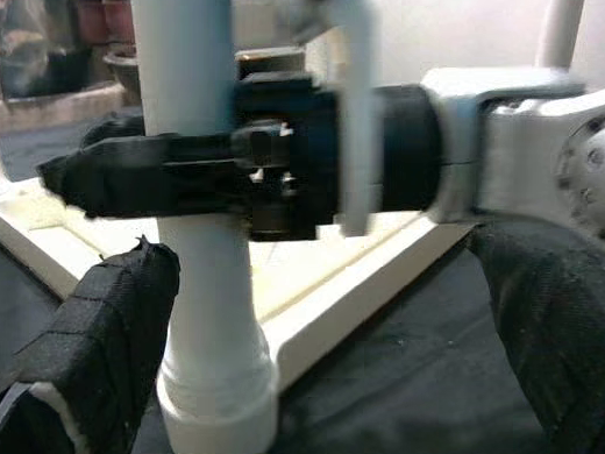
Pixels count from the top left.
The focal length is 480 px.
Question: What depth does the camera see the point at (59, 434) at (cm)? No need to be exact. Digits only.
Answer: 6

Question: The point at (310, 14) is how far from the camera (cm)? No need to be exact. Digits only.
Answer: 14

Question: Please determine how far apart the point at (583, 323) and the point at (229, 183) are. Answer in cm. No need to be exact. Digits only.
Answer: 11

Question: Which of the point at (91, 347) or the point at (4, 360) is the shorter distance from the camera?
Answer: point at (91, 347)

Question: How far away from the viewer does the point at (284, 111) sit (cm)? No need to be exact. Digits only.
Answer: 16

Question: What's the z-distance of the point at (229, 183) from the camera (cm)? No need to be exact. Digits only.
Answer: 16

